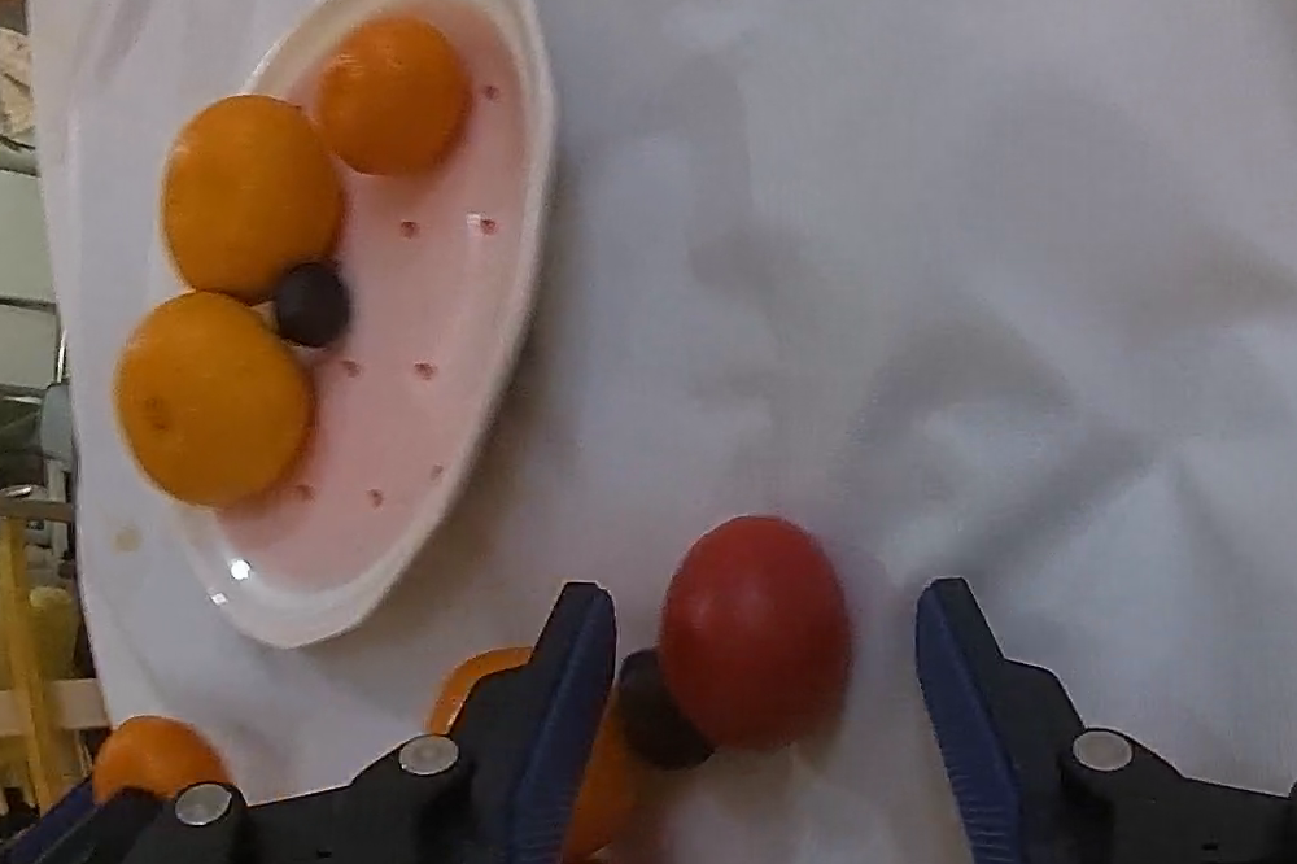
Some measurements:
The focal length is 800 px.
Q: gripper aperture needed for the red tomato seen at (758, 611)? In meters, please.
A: 0.031 meters.
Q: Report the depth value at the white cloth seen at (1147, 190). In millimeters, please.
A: 111 millimeters.
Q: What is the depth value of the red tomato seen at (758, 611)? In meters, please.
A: 0.116 meters.
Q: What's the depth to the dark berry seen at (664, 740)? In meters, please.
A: 0.131 meters.
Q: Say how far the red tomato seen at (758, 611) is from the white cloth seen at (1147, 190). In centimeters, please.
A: 8.8 centimeters.
